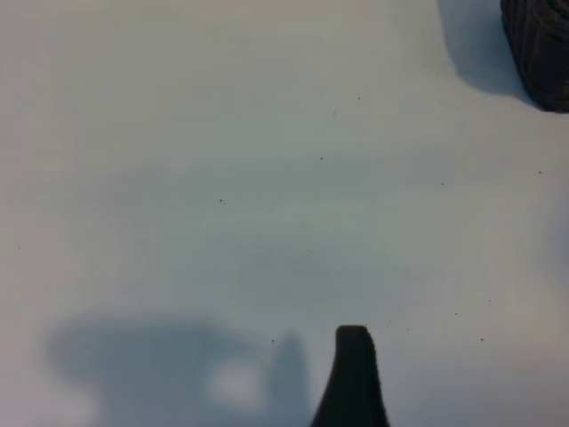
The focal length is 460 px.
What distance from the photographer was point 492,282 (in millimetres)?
294

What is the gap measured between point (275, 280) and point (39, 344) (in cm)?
14.8

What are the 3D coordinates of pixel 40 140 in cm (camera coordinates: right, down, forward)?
(-17.9, -4.4, 33.2)

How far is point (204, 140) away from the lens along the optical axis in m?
0.333

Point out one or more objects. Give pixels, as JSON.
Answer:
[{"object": "basket", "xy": [539, 50]}]

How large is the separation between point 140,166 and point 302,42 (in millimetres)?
160

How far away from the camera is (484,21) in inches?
14.66

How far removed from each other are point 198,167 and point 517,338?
234mm

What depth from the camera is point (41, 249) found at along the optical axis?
0.303 metres

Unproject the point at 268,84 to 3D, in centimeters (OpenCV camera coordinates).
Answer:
(-1.6, -8.9, 35.0)

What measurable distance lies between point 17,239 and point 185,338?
131 mm

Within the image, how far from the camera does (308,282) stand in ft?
0.966

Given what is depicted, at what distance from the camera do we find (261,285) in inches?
11.58

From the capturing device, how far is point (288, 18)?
0.375 metres

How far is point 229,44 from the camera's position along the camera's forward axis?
364 mm
